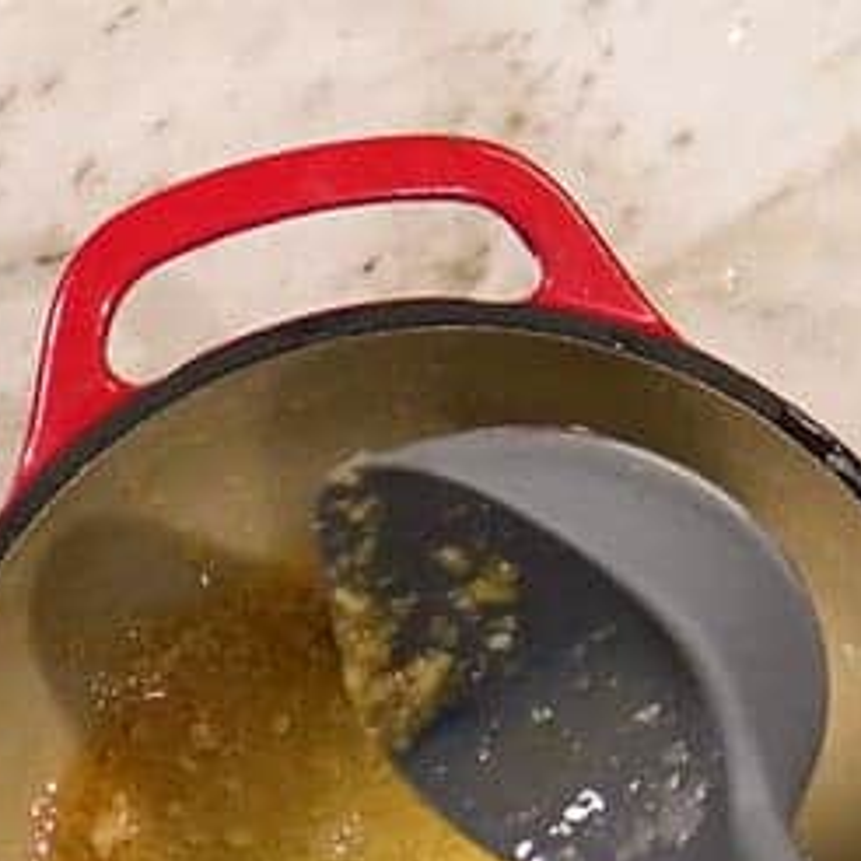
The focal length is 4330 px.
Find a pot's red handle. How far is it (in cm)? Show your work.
Position in the image: (285, 201)
Edge pixels: (47, 320), (565, 194)
Span in the image = √((565 − 47)² + (320 − 194)²) = 533 px
Real span ≈ 9.7 cm
Distance = focal length × real span / span in the image = 4330 × 9.7 / 533 = 78.8 cm
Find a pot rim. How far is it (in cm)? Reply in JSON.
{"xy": [442, 320], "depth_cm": 78.2}
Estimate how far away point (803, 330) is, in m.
0.876
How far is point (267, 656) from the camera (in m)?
0.864
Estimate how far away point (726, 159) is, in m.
0.880
